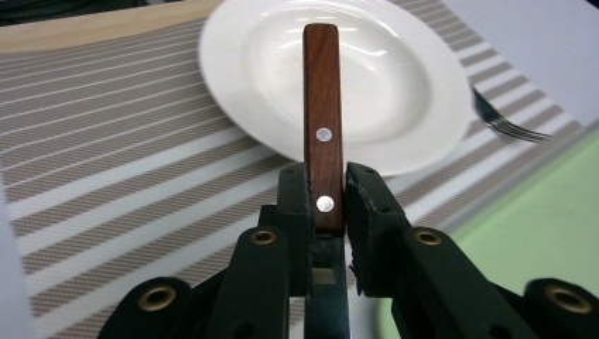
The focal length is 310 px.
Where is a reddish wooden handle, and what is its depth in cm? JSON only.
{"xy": [322, 140], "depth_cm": 10.1}
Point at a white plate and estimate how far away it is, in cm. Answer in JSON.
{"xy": [406, 98], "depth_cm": 25.4}
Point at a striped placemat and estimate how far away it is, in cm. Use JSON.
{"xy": [140, 180], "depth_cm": 19.2}
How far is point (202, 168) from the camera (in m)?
0.203
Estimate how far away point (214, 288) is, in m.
0.066
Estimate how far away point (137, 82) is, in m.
0.230
